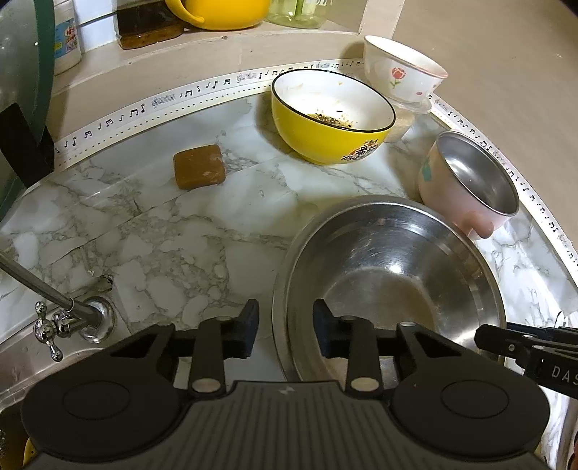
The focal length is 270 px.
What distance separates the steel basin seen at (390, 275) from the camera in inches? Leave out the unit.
8.2
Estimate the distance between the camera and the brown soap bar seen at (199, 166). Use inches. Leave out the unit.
9.7
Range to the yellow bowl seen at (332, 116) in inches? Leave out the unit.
12.1
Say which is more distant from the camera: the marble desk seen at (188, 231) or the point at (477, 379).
marble desk seen at (188, 231)
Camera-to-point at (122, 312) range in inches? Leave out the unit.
7.0
